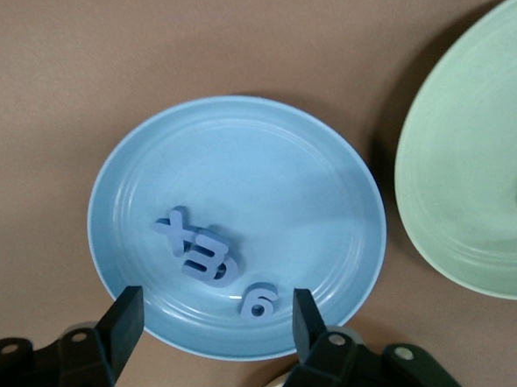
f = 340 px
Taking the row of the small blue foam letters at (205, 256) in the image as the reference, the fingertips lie below it.
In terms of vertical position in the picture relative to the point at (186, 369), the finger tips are further up.
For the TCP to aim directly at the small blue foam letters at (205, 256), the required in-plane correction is 13 millimetres to the left and 4 millimetres up.
